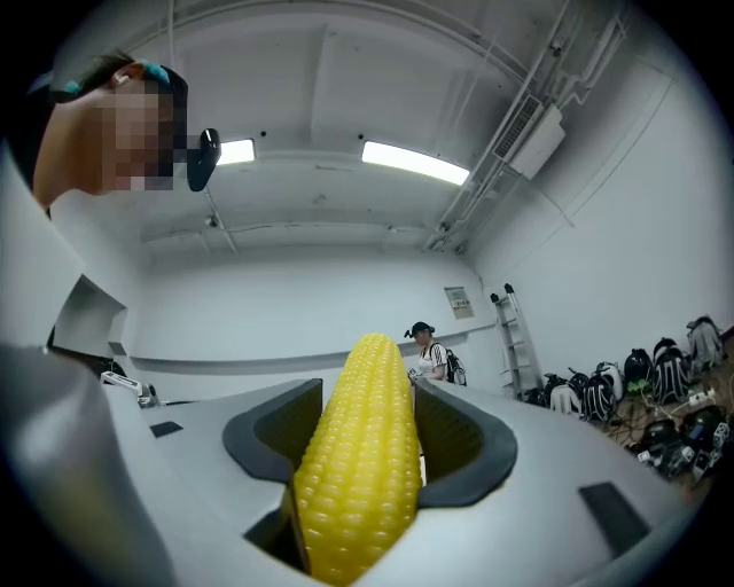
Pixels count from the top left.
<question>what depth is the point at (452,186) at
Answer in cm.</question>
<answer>225.7</answer>
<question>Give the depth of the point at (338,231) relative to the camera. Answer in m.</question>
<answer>2.446</answer>
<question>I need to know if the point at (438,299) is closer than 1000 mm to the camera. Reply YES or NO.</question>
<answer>NO</answer>
